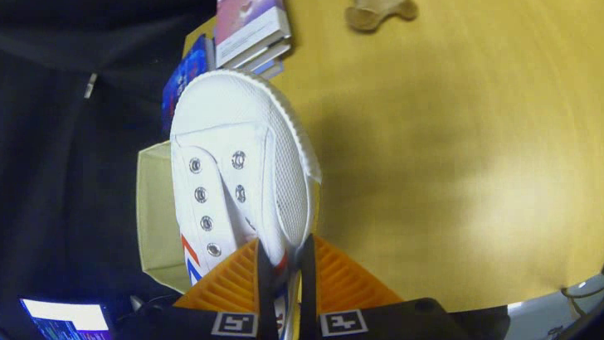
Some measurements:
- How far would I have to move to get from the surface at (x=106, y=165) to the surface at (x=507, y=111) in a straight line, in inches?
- ~47.6 in
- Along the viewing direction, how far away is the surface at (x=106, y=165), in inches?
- Maybe 34.8 in.
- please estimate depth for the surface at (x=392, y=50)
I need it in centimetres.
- Roughly 36.6 cm.
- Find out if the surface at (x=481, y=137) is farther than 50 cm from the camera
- No.
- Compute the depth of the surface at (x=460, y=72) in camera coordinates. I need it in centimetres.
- Depth: 30.5 cm.
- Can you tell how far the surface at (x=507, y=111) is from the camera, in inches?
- Around 10.5 in.
